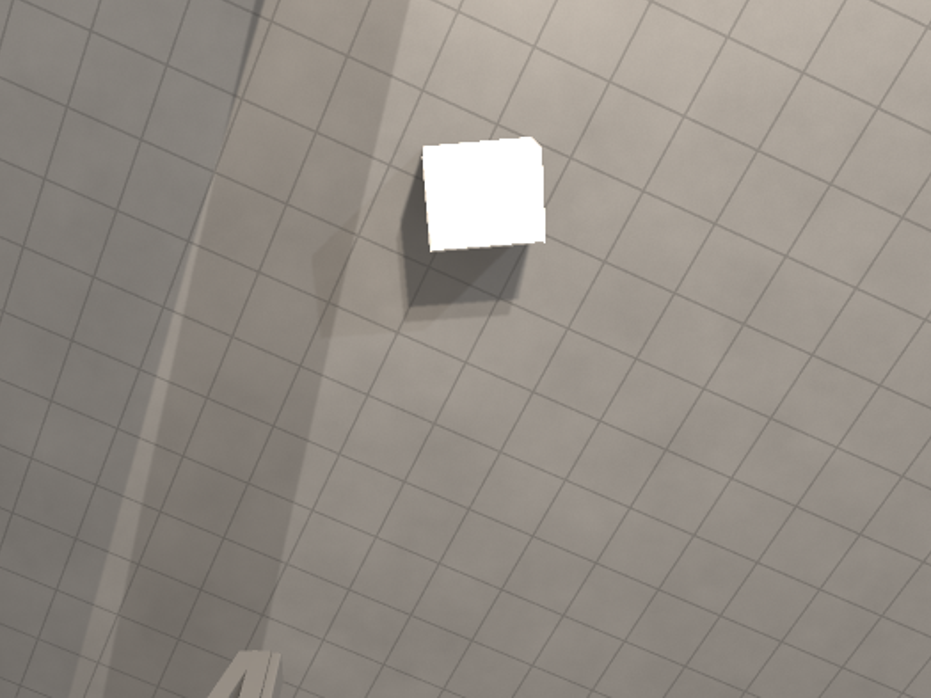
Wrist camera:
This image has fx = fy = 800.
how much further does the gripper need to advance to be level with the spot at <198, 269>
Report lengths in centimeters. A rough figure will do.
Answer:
29 cm
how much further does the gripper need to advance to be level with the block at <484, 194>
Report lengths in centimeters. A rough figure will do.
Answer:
25 cm
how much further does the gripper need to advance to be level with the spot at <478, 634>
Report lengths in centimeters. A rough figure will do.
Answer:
28 cm
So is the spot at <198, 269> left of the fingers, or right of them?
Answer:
Left
